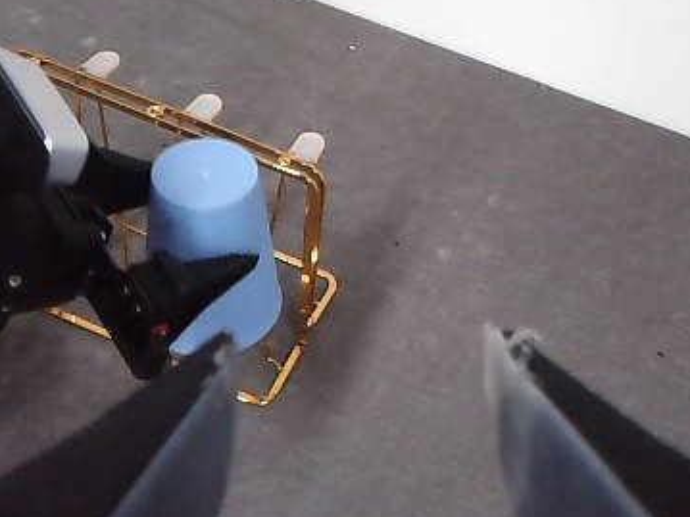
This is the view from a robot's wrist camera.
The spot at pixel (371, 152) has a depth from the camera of 30.6 in.
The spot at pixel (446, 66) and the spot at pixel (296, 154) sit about 14.9 in from each other.
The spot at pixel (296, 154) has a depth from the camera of 21.6 in.
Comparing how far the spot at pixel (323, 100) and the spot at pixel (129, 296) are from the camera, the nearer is the spot at pixel (129, 296).
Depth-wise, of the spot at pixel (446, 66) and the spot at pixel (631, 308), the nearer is the spot at pixel (631, 308).
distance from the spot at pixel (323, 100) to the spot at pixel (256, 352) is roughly 11.4 in
